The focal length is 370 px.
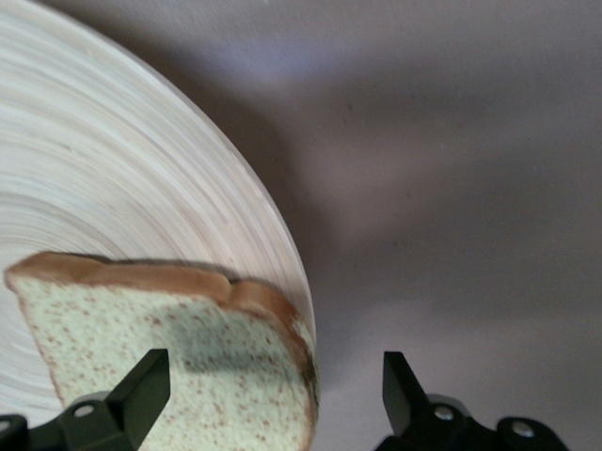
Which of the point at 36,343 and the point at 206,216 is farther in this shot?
the point at 36,343

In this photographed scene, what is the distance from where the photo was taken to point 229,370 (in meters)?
0.157

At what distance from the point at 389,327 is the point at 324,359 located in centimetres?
4.3

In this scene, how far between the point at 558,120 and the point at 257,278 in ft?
0.484

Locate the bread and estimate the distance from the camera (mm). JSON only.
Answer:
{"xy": [175, 365], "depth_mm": 161}

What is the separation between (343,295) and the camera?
195 mm

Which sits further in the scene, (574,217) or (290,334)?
(574,217)

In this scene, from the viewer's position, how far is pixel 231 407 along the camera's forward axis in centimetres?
16.7

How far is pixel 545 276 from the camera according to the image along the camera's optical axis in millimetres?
189

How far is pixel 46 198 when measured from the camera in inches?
6.23

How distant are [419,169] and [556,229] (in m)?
0.078

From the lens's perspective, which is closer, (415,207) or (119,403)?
(119,403)

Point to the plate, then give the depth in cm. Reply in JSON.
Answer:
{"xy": [121, 179], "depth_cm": 14.7}

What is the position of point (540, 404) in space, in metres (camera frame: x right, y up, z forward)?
(0.148, -0.111, 0.226)

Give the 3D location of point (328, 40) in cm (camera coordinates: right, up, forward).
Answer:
(1.0, 7.6, 14.7)

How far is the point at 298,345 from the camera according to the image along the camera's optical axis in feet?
0.483

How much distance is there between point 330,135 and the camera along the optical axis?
16.2cm

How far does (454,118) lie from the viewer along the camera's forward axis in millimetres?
158

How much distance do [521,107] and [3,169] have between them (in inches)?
8.78
